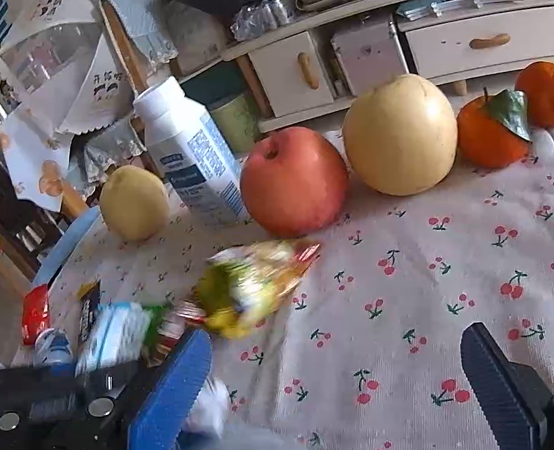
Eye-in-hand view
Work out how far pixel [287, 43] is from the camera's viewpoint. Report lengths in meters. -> 1.171 m.
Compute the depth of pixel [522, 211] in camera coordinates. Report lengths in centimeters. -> 18.4 cm.
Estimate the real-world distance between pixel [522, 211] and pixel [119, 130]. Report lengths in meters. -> 1.469 m.
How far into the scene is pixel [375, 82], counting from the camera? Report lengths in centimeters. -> 115.3 cm.
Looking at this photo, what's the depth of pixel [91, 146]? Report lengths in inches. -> 55.4 in.
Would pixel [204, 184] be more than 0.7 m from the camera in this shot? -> No.
